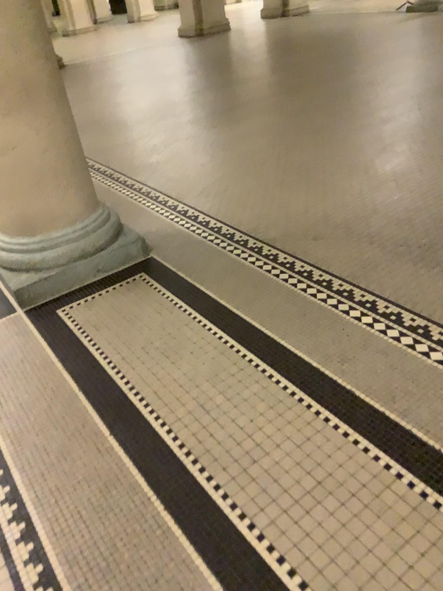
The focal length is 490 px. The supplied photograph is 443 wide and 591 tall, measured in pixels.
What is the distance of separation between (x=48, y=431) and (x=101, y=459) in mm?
263

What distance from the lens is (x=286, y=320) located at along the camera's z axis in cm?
208

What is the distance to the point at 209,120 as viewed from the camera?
4988 millimetres

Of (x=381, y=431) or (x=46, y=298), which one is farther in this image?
(x=46, y=298)

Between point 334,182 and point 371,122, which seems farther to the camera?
point 371,122

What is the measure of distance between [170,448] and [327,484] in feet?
1.65

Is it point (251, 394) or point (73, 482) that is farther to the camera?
point (251, 394)

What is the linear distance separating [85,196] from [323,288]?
4.28 ft

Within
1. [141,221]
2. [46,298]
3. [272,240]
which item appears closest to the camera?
[46,298]

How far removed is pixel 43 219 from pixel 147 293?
0.64m

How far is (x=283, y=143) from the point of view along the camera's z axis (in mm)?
4094

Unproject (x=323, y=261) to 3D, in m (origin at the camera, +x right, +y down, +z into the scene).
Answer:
(0.52, -0.14, 2.46)

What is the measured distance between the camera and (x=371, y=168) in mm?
3379

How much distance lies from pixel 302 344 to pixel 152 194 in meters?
2.01

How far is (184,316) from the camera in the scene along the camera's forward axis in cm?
220

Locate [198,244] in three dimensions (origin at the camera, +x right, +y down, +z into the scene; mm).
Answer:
(-125, -253, 2779)

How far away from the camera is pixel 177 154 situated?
421 centimetres

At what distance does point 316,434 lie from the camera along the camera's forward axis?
156 cm

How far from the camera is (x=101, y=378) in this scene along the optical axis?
6.27ft

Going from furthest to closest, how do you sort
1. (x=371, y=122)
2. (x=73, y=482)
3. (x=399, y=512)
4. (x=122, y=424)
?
(x=371, y=122) > (x=122, y=424) > (x=73, y=482) > (x=399, y=512)

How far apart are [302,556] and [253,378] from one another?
0.67 meters

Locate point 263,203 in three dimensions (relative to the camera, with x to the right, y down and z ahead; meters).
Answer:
(0.27, -0.55, 3.13)

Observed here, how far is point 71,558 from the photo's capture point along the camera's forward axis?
1.31 metres
